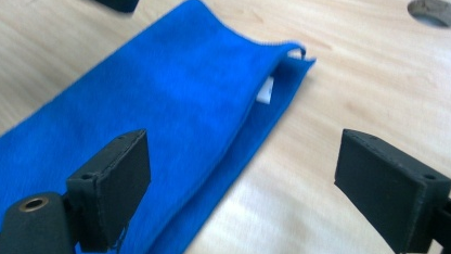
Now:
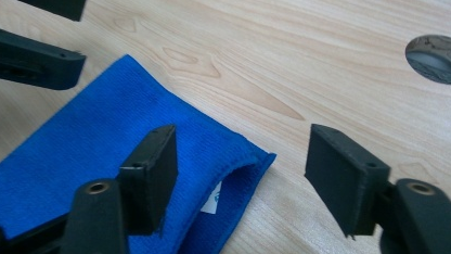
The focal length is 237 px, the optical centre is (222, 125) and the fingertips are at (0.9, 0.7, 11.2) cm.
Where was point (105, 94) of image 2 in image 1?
[170, 28]
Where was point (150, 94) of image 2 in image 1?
[211, 27]
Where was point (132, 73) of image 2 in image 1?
[196, 10]
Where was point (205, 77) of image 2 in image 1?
[250, 23]
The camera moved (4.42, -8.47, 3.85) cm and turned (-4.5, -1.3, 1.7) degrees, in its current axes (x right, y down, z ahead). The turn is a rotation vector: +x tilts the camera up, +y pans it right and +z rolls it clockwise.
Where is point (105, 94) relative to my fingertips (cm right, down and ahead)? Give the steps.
Match in image 1: (170, 28)
Lens distortion: small
Corrected for the turn = (170, 28) rotated by (4.5, 1.3, -1.7) degrees = (171, 8)
Disparity in y = 8 − 94 = -86 px
Pixels from centre = 8 − 125 = -117 px
Depth = (focal length × move down − pixels from centre × move ahead) / disparity = (237 × (-8.47) − (-117) × 3.85) / (-86) = (-2007.39 − (-450.45)) / (-86) = -1556.94 / (-86) = 18.1 cm
Right of the camera = (x − centre x) × depth / focal length = (105 − 222) × 18.1 / 237 = -8.9 cm
Down from the camera = (y − centre y) × depth / focal length = (94 − 125) × 18.1 / 237 = -2.4 cm
Offset = (right, down, depth) − fingertips = (-8.9, -2.4, 18.1) − (0.9, 0.7, 11.2) = (-9.8, -3.1, 6.9) cm
Is that point where the fingertips would close? no
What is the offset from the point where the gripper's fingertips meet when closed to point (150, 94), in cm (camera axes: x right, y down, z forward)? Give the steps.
Match in image 1: (211, 27)
Lens distortion: small
Corrected for the turn = (211, 27) rotated by (4.5, 1.3, -1.7) degrees = (213, 5)
Disparity in y = 5 − 94 = -89 px
Pixels from centre = 5 − 125 = -120 px
Depth = (focal length × move down − pixels from centre × move ahead) / disparity = (237 × (-8.47) − (-120) × 3.85) / (-89) = (-2007.39 − (-462)) / (-89) = -1545.39 / (-89) = 17.4 cm
Right of the camera = (x − centre x) × depth / focal length = (150 − 222) × 17.4 / 237 = -5.3 cm
Down from the camera = (y − centre y) × depth / focal length = (94 − 125) × 17.4 / 237 = -2.3 cm
Offset = (right, down, depth) − fingertips = (-5.3, -2.3, 17.4) − (0.9, 0.7, 11.2) = (-6.2, -3.0, 6.2) cm
Is that point where the fingertips would close? no
